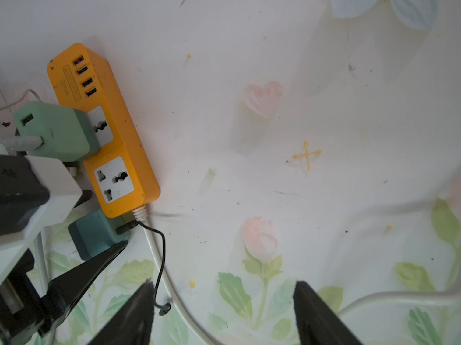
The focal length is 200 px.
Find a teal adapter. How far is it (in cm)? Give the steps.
Position in the image: (91, 233)
Opposite edges: (74, 244), (123, 219)
Span in the image = sqrt((123 - 74)**2 + (244 - 219)**2) = 55 px
True span ~ 5.6 cm
Depth = focal length * true span / span in the image = 200 * 5.6 / 55 = 20.4 cm
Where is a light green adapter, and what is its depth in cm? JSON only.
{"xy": [58, 128], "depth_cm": 16.2}
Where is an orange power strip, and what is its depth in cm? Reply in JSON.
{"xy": [140, 160], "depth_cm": 21.0}
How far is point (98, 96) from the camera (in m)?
0.198
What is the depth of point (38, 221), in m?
0.119
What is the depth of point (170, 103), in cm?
21.9
